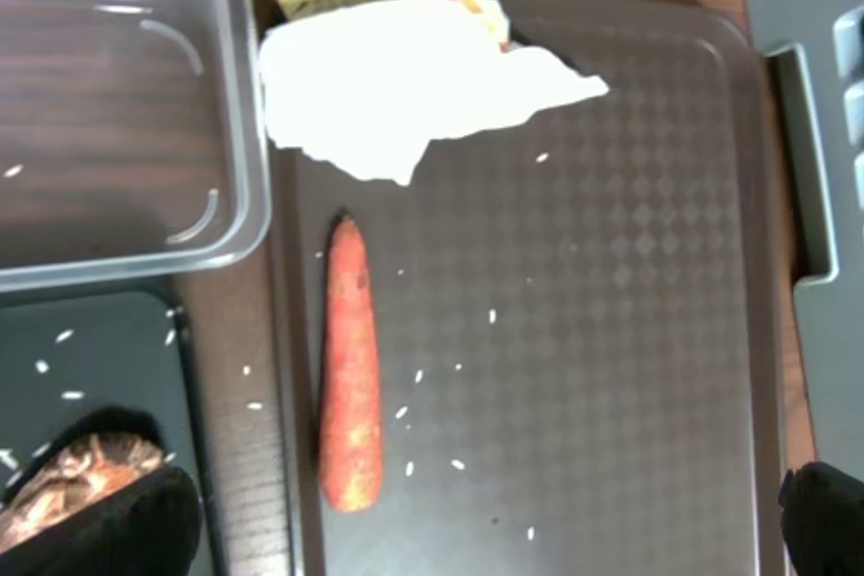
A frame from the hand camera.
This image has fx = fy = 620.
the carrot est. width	2.4 centimetres
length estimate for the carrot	13.7 centimetres
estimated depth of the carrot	28.2 centimetres
